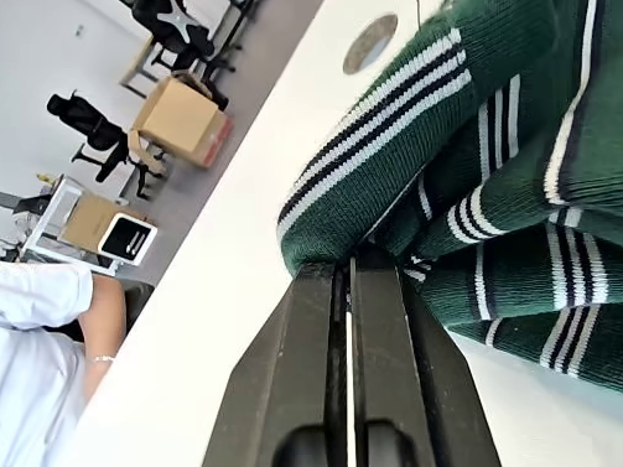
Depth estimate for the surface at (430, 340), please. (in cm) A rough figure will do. Close to 6 cm.
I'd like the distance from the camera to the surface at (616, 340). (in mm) The surface at (616, 340) sits about 100 mm away.
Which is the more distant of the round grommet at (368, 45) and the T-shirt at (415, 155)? The round grommet is farther.
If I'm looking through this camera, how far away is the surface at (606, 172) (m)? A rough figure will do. Approximately 0.06 m.
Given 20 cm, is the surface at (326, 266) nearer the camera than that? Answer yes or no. Yes
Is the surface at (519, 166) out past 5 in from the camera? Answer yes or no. No
